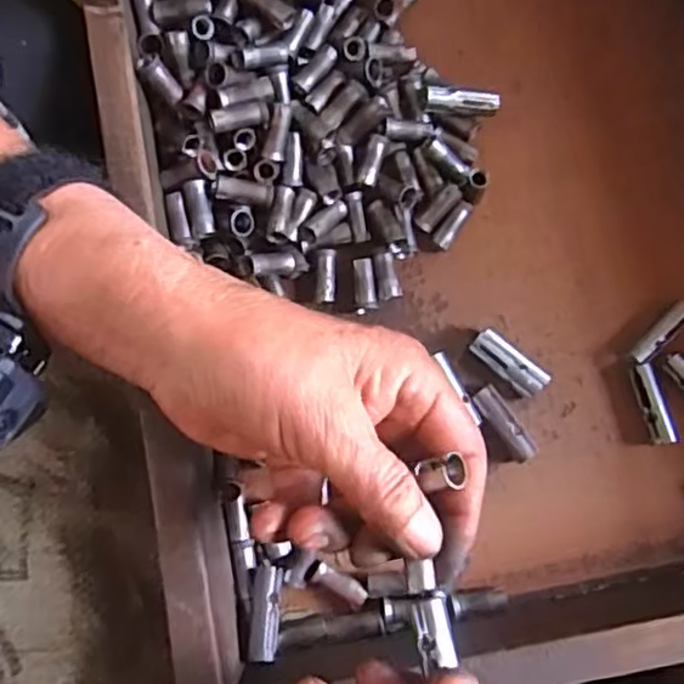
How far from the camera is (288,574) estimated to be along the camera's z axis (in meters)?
0.333

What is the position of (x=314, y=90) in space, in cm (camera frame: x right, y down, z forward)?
(-1.3, -11.6, 34.2)

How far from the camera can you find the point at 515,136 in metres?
0.364

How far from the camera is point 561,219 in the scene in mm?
360

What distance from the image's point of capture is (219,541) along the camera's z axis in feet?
1.063

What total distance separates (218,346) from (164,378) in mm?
31

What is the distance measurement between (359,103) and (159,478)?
0.183 m

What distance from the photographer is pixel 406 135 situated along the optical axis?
34.7cm

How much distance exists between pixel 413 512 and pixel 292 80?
0.675 ft

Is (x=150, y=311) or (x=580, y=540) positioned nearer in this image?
(x=150, y=311)

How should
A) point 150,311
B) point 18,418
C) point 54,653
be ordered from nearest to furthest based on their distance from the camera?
1. point 150,311
2. point 18,418
3. point 54,653

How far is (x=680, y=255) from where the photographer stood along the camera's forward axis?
351mm

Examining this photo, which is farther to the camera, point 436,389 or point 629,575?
point 629,575

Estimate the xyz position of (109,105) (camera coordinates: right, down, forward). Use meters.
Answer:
(-0.096, -0.099, 0.312)

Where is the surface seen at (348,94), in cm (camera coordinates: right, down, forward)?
(0.3, -11.3, 33.6)

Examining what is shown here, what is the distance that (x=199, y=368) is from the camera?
237mm

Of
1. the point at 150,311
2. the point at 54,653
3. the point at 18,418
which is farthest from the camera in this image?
the point at 54,653

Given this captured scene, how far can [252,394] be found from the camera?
0.761ft

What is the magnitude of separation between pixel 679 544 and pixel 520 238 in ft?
0.513

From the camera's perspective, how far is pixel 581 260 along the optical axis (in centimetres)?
35.5

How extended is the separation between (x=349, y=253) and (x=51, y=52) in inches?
6.31

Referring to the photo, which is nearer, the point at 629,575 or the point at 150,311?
the point at 150,311

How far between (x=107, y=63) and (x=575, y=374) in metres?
0.249
